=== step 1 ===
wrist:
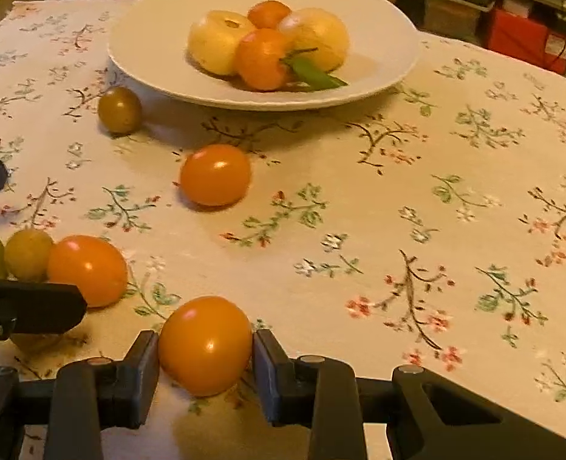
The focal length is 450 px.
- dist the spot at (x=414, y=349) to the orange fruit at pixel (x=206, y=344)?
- Approximately 89 mm.
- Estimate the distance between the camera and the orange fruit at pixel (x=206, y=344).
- Somewhere near 131 mm.
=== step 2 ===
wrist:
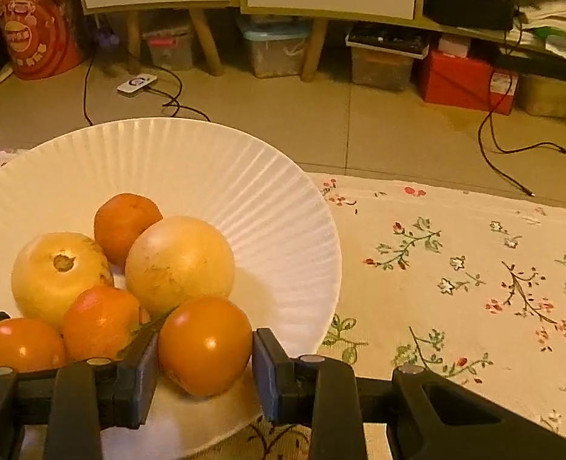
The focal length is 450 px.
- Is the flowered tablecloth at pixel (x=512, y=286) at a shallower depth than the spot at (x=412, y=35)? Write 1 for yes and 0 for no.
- 1
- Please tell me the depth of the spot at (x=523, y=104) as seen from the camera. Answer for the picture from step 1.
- The spot at (x=523, y=104) sits about 297 mm away.
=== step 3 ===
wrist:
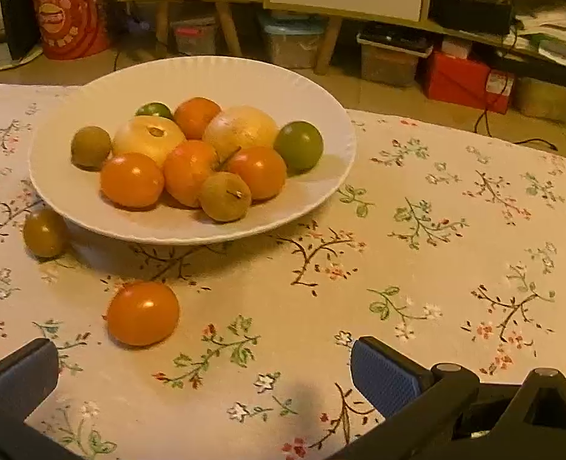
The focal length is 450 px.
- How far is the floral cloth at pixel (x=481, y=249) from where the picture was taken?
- The depth is 265 mm.
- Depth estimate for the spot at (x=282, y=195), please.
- Estimated at 254 mm.
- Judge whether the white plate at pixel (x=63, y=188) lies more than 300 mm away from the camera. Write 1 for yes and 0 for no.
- 0
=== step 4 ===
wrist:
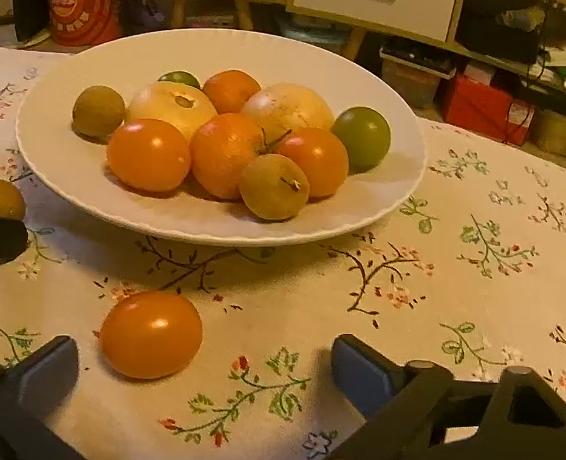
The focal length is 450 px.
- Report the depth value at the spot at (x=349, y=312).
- Looks like 181 mm.
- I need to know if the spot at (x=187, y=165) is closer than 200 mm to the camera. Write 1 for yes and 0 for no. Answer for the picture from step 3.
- 0
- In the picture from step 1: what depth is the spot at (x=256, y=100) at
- Maybe 238 mm.
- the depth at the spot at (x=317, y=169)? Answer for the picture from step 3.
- Its depth is about 268 mm.
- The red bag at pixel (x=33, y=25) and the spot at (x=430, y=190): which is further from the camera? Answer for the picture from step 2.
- That would be the red bag at pixel (x=33, y=25).
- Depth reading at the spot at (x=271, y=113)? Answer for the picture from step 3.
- About 330 mm from the camera.
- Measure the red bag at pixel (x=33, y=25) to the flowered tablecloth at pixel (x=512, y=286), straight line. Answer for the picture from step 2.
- I'd say 1247 mm.
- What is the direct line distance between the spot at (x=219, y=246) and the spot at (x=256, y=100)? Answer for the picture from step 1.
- Roughly 83 mm.
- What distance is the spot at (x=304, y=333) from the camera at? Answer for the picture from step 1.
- It's roughly 179 mm from the lens.
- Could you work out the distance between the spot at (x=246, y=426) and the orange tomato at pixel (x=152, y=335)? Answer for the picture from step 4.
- approx 44 mm
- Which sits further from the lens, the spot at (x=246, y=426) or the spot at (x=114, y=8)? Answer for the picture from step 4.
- The spot at (x=114, y=8), it's more distant.
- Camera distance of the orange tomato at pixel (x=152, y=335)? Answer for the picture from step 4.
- Looks like 140 mm.
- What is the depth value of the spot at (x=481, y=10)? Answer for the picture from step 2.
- Somewhere near 797 mm.
